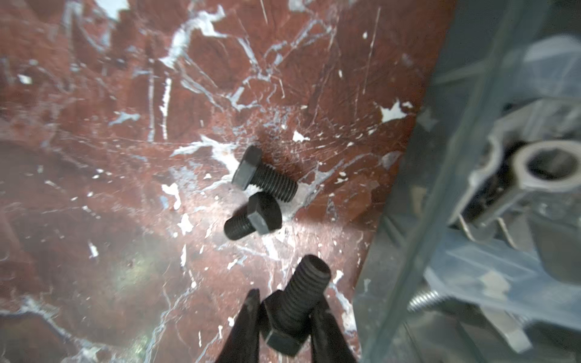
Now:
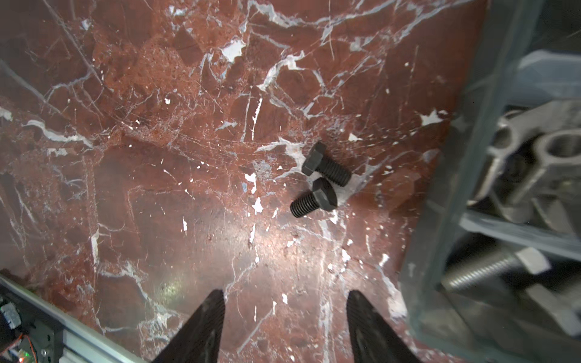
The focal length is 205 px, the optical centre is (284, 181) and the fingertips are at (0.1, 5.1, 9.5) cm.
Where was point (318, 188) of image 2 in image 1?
[254, 210]
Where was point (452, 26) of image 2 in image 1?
out of view
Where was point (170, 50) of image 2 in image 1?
out of view
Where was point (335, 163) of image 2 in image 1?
[275, 174]
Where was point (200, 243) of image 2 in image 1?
[119, 270]
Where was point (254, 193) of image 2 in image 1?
[178, 209]
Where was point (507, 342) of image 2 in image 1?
out of view
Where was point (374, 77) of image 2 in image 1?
[323, 52]
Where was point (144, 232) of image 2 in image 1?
[40, 261]
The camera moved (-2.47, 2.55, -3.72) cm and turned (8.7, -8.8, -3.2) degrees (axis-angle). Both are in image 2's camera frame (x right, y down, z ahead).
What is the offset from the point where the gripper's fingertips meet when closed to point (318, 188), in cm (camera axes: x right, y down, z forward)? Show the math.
In image 1: (254, 210)
Lens distortion: small
Without the rotation = (254, 210) rotated by (-8.7, 8.8, 3.2) degrees = (283, 241)
Parallax in y = 241 - 188 = 53 px
Pixels from centre = 241 - 181 = 60 px
Depth = (focal length × move down - pixels from centre × move ahead) / parallax = (205 × 2.55 - 60 × (-3.72)) / 53 = (522.75 - (-223.2)) / 53 = 745.95 / 53 = 14.1 cm
Right of the camera = (x - centre x) × depth / focal length = (318 - 284) × 14.1 / 205 = 2.3 cm
Down from the camera = (y - centre y) × depth / focal length = (188 - 181) × 14.1 / 205 = 0.5 cm
Offset = (right, down, depth) - fingertips = (2.3, 0.5, 14.1) - (0.1, 5.1, 9.5) = (2.2, -4.6, 4.6) cm
Would closing now pinch that exact spot? no
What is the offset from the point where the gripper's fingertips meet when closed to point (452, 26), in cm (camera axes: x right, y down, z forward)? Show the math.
In image 1: out of view, so can't triangulate
Depth by eye ≈ 12.8 cm
Right of the camera ≈ 10.6 cm
Down from the camera ≈ -9.1 cm
Offset = (right, down, depth) - fingertips = (10.6, -9.1, 12.8) - (0.1, 5.1, 9.5) = (10.5, -14.2, 3.3) cm
Would closing now pinch that exact spot? no
